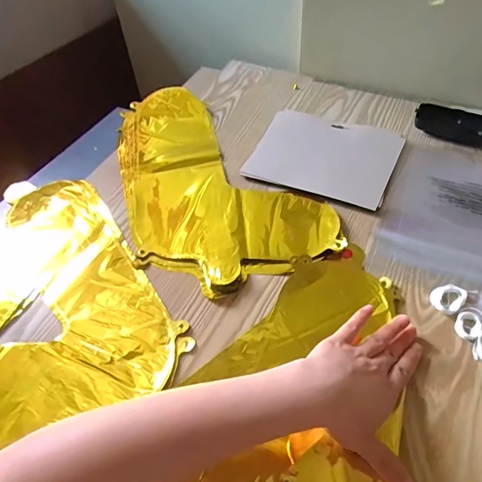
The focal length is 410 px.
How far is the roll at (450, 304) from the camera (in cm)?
42.2
